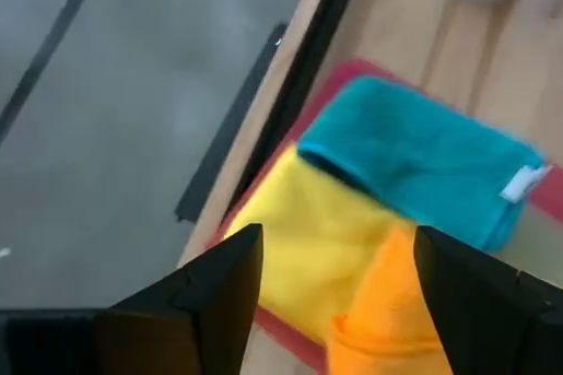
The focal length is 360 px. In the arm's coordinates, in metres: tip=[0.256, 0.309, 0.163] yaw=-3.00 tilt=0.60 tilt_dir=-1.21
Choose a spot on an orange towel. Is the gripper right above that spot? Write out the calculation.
Orange towel: at (383, 337)
Spot straight below the gripper: (359, 256)
Offset right in the picture ≈ 0.012 m
Offset up in the picture ≈ -0.046 m
Picture right, in the arm's axes = (cos(yaw), sin(yaw)) = (cos(-3.00), sin(-3.00)) = (-0.990, -0.141)
Picture up, in the arm's axes = (-sin(yaw), cos(yaw)) = (0.141, -0.990)
Move = offset right · picture right + offset up · picture up = 0.012 · (-0.990, -0.141) + (-0.046) · (0.141, -0.990) = (-0.018, 0.044) m
Target = tip + move = (0.256, 0.309) + (-0.018, 0.044) = (0.238, 0.353) m
Length of the move = √((-0.018)² + 0.044²) = 0.048 m
Lined up (within 0.02 m)? 0.048 ≥ 0.02, so no
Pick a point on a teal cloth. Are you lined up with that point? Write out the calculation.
Teal cloth: at (414, 154)
Spot straight below the gripper: (359, 256)
Offset right in the picture ≈ 0.037 m
Offset up in the picture ≈ 0.063 m
Picture right, in the arm's axes = (cos(yaw), sin(yaw)) = (cos(-3.00), sin(-3.00)) = (-0.990, -0.141)
Picture up, in the arm's axes = (-sin(yaw), cos(yaw)) = (0.141, -0.990)
Move = offset right · picture right + offset up · picture up = 0.037 · (-0.990, -0.141) + 0.063 · (0.141, -0.990) = (-0.028, -0.068) m
Target = tip + move = (0.256, 0.309) + (-0.028, -0.068) = (0.228, 0.241) m
Length of the move = √((-0.028)² + (-0.068)²) = 0.074 m
Lined up (within 0.02 m)? 0.074 ≥ 0.02, so no
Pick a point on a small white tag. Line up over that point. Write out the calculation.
Small white tag: at (528, 176)
Spot straight below the gripper: (359, 256)
Offset right in the picture ≈ 0.100 m
Offset up in the picture ≈ 0.044 m
Picture right, in the arm's axes = (cos(yaw), sin(yaw)) = (cos(-3.00), sin(-3.00)) = (-0.990, -0.141)
Picture up, in the arm's axes = (-sin(yaw), cos(yaw)) = (0.141, -0.990)
Move = offset right · picture right + offset up · picture up = 0.100 · (-0.990, -0.141) + 0.044 · (0.141, -0.990) = (-0.093, -0.058) m
Target = tip + move = (0.256, 0.309) + (-0.093, -0.058) = (0.163, 0.251) m
Length of the move = √((-0.093)² + (-0.058)²) = 0.110 m
Lined up to begin with (within 0.02 m)? 0.110 ≥ 0.02, so no
